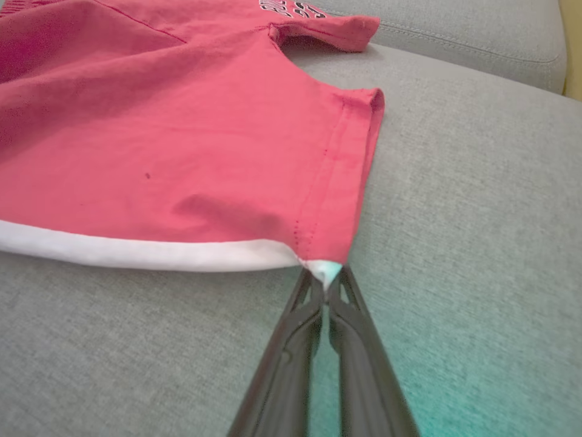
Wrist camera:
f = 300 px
| distance from camera to point (316, 108) | 166 millimeters. |
| camera range to point (147, 111) | 178 millimeters. |
| point (458, 244) z-depth | 127 millimeters. |
| camera-to-point (58, 216) distance | 136 millimeters. |
| point (152, 280) camera range | 126 millimeters. |
| point (401, 350) camera distance | 103 millimeters. |
| lens-to-point (499, 289) distance | 113 millimeters. |
